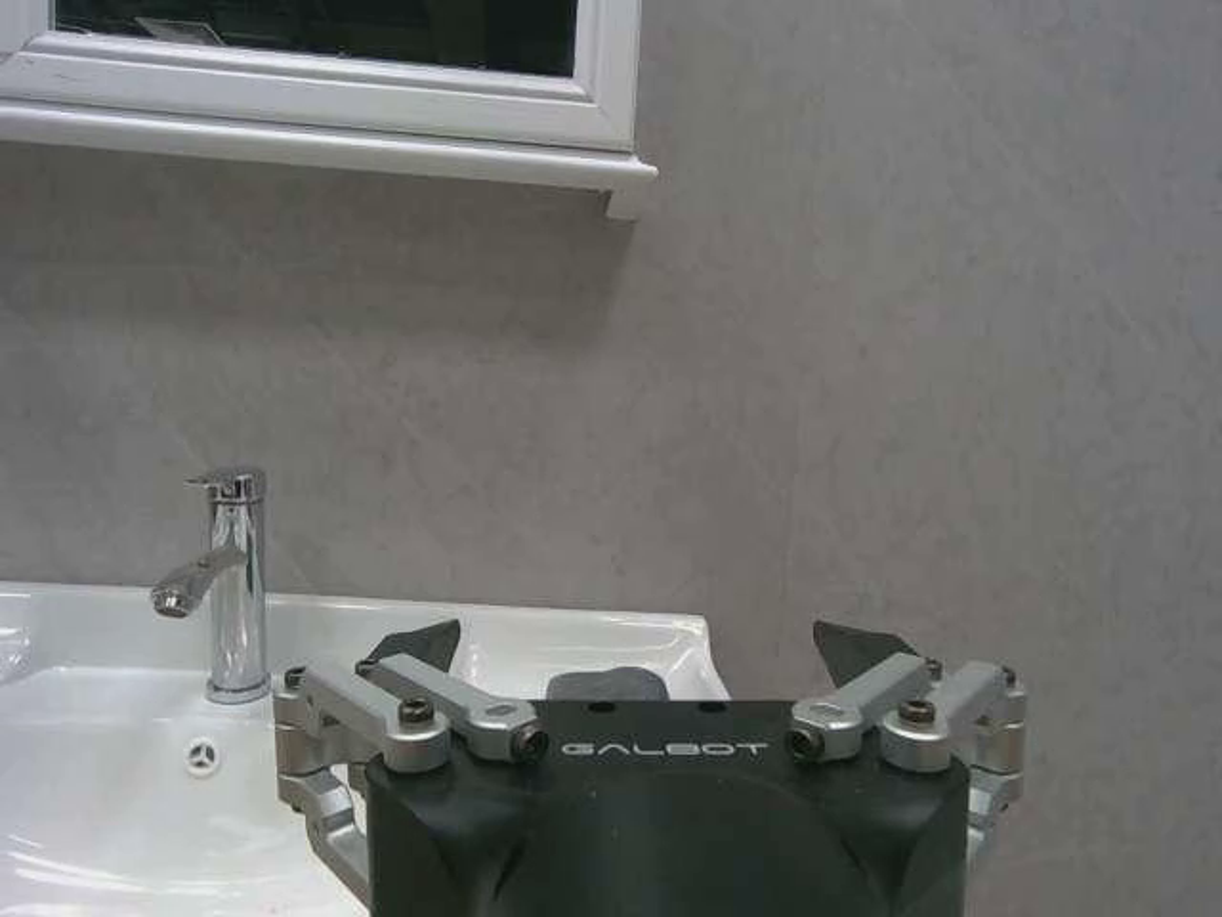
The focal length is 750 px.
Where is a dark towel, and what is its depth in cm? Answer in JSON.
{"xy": [608, 681], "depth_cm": 59.9}
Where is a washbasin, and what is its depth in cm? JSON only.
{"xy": [77, 633], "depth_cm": 64.6}
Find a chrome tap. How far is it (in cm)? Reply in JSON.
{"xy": [235, 583], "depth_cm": 59.7}
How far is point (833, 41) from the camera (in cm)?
67.6
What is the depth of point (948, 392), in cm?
70.9
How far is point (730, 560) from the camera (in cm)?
71.2
